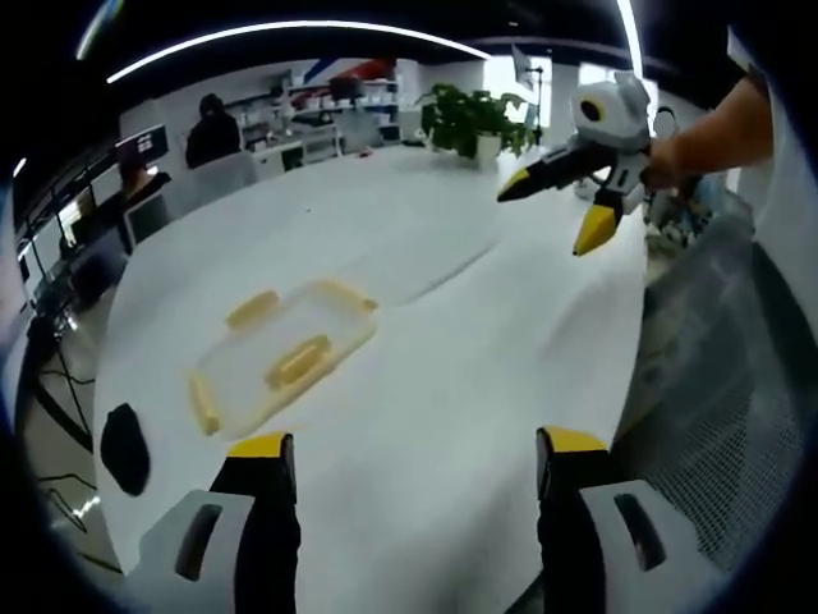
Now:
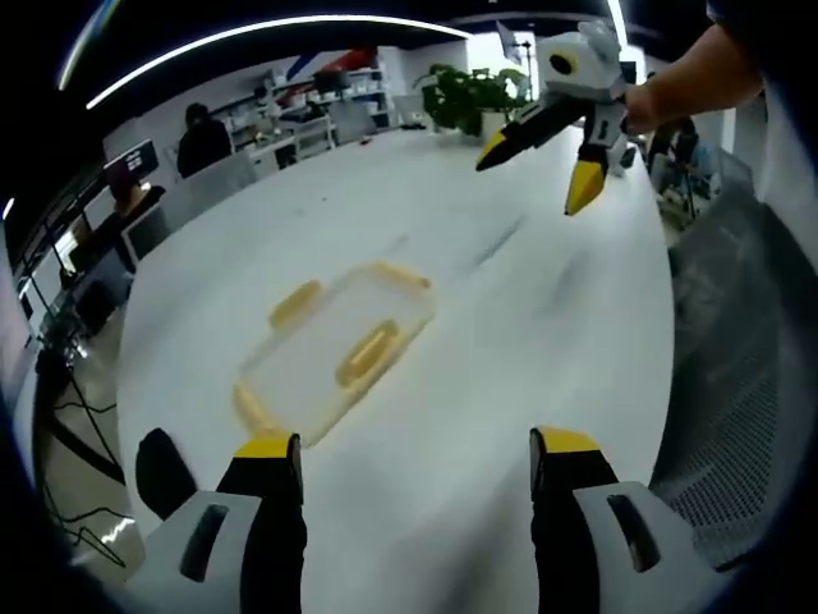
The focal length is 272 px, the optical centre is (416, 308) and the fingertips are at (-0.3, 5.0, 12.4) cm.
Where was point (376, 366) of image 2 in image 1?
[307, 375]
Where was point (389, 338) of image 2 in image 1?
[320, 352]
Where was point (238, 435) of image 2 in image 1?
[188, 420]
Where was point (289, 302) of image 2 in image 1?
[246, 307]
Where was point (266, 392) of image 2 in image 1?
[216, 386]
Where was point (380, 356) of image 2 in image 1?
[311, 366]
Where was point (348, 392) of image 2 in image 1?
[279, 394]
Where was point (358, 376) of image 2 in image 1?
[288, 382]
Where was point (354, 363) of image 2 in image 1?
[283, 371]
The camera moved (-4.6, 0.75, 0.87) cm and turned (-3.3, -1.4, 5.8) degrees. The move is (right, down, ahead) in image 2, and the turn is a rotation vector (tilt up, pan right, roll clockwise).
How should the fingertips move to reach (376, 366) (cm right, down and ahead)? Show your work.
Match in image 1: (307, 375)
Lens distortion: too large to triangulate
Estimated depth ≈ 18.9 cm
Right of the camera = (x − centre x) × depth ÷ focal length = (376 − 416) × 18.9 ÷ 272 = -2.8 cm
Down from the camera = (y − centre y) × depth ÷ focal length = (366 − 308) × 18.9 ÷ 272 = 4.0 cm
Offset = (right, down, depth) − fingertips = (-2.8, 4.0, 18.9) − (-0.3, 5.0, 12.4) = (-2.5, -1.0, 6.5) cm
Between the fingers? no
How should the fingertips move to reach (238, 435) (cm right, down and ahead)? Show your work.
Match in image 1: (188, 420)
Lens distortion: too large to triangulate
Estimated depth ≈ 16.4 cm
Right of the camera ≈ -14.1 cm
Down from the camera ≈ 10.1 cm
Offset = (right, down, depth) − fingertips = (-14.1, 10.1, 16.4) − (-0.3, 5.0, 12.4) = (-13.8, 5.1, 4.0) cm
Between the fingers? no
